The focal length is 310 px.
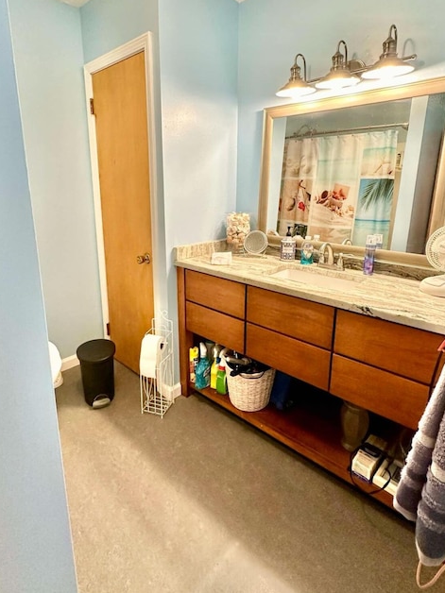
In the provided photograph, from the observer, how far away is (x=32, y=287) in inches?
24.4

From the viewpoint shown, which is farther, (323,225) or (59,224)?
(59,224)

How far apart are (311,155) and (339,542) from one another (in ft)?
6.00

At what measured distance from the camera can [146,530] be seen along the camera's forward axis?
1395 millimetres

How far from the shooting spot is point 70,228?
2.21 metres

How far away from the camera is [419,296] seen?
1.32 metres

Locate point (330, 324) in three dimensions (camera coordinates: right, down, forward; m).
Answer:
(0.46, 0.10, 1.33)

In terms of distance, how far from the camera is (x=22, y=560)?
77cm

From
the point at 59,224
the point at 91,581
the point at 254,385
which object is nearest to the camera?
the point at 91,581

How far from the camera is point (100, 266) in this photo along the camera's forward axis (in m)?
2.45

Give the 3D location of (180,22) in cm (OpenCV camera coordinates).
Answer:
(-23, -151, 154)

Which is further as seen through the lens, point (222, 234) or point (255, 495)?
point (222, 234)

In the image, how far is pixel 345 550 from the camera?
1.32 m

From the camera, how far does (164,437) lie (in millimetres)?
1846

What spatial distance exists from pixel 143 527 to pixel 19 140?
1.48 meters

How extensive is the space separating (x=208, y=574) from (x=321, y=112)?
2.15 meters

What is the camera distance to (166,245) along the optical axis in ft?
6.04

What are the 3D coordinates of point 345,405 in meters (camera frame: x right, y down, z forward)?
(0.61, 0.52, 1.60)

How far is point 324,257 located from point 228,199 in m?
0.79

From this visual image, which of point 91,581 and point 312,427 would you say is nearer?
point 91,581

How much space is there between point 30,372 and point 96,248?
1908mm

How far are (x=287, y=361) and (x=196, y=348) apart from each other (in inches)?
29.5

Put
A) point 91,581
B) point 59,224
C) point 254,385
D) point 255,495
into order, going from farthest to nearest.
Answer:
point 59,224 > point 254,385 > point 255,495 > point 91,581
